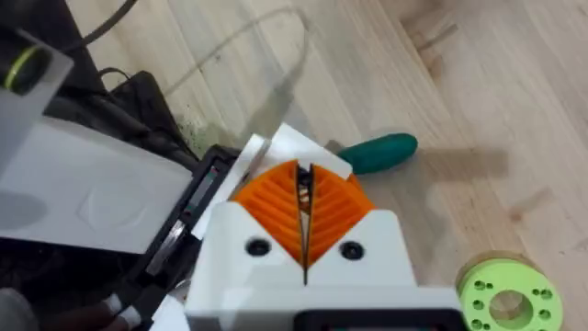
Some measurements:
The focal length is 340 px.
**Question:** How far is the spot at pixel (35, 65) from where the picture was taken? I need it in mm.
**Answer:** 121 mm

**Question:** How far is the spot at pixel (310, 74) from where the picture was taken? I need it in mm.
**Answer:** 381 mm

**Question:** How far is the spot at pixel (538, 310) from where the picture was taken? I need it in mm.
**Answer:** 315 mm

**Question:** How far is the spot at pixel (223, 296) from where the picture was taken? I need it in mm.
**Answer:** 97 mm

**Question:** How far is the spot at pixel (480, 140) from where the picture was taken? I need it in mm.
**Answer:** 341 mm

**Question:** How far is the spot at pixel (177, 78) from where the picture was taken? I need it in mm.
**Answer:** 420 mm

